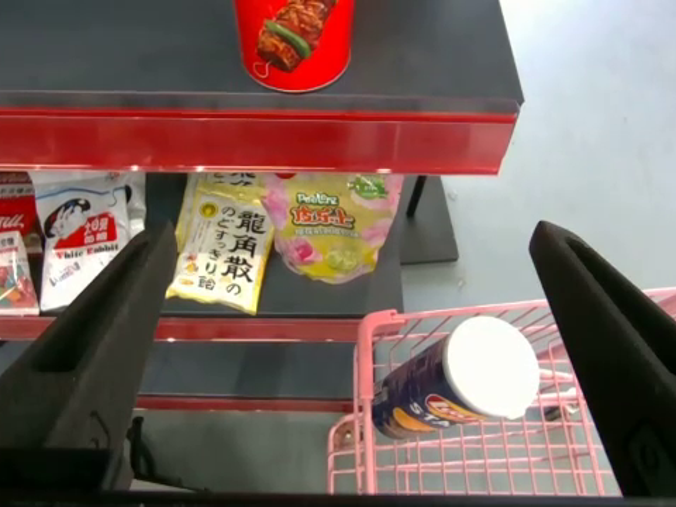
Q1. From the camera's viewpoint, is the point at <430, 103> closer in than the point at <9, 352>?
A1. yes

Q2. For this image, determine the depth of the point at <648, 45>. (in feet) Digits only.
A2. 5.5

Q3. Give me the depth of the point at <531, 121>. (in feet) Digits only.
A3. 4.9

Q4. Camera-to-point at <609, 134> range in feet? Digits only.
A4. 4.9

Q5. Tell me how far into the scene the point at <57, 27> sits, measured from the camera. (in feet) Digits only.
A5. 0.9

Q6. From where this photo was taken, how far away is the point at <514, 192> in feet? Digits only.
A6. 4.5

Q7. How far apart are the point at <57, 27> and the point at <531, 121> in real space, point to point in feet? Digits only.
A7. 4.8

